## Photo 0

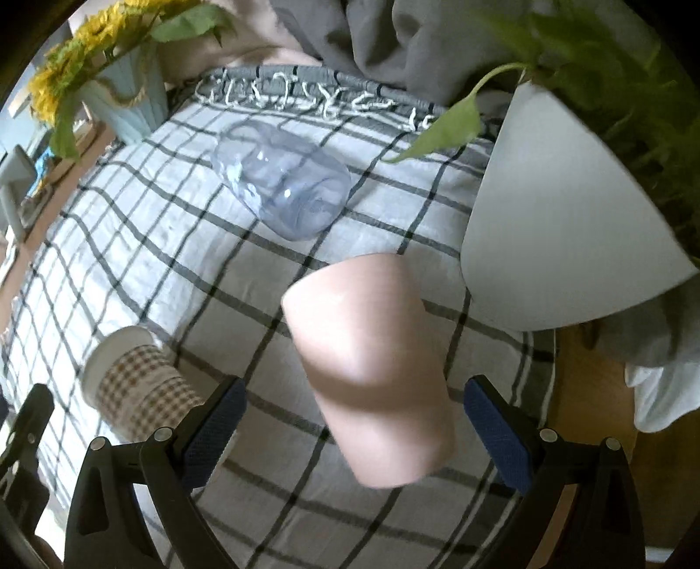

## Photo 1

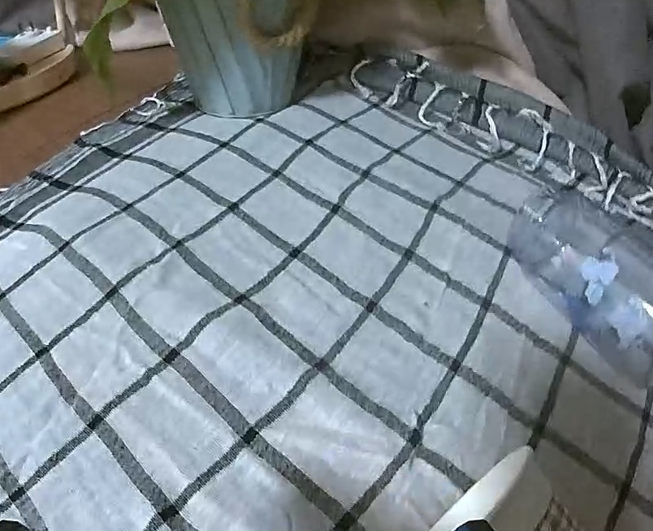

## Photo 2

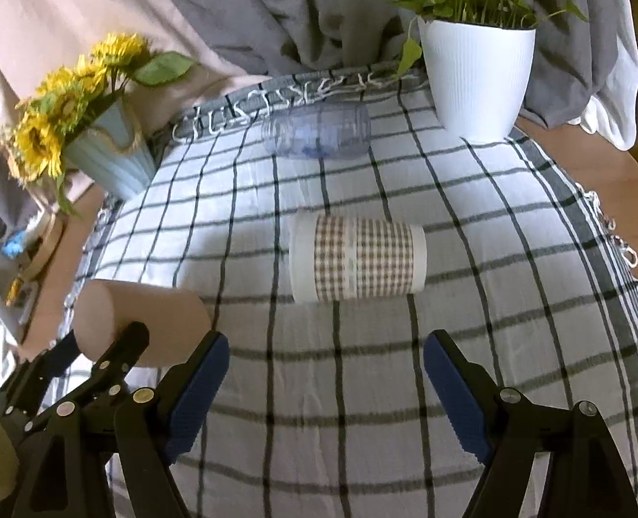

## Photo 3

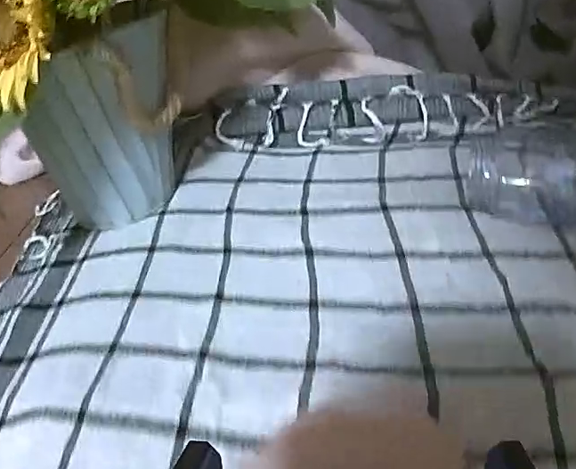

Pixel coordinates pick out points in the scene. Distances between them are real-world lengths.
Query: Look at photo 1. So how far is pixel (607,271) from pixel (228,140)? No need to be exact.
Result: About 30 centimeters apart.
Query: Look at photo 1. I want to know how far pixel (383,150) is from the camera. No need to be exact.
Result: It's roughly 40 centimeters from the lens.
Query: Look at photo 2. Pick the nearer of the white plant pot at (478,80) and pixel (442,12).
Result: That would be pixel (442,12).
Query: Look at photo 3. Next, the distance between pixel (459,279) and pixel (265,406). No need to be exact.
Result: It comes to 14 centimeters.
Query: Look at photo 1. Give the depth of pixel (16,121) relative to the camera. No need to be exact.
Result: It's about 47 centimeters away.
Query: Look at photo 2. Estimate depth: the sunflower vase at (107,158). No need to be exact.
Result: Its depth is about 36 centimeters.
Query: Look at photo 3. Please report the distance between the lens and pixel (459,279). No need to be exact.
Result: It's 32 centimeters away.
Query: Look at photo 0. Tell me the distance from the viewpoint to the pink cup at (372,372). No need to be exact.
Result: The pink cup at (372,372) sits about 11 centimeters away.
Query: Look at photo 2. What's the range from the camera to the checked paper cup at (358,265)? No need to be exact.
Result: Its depth is about 20 centimeters.
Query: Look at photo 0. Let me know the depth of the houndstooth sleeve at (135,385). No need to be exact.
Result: The camera is 10 centimeters from the houndstooth sleeve at (135,385).
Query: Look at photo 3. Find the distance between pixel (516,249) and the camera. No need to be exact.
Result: Its depth is about 34 centimeters.
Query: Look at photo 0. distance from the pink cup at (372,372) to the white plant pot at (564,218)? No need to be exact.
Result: The distance is about 10 centimeters.
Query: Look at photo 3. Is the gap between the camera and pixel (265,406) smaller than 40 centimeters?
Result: Yep
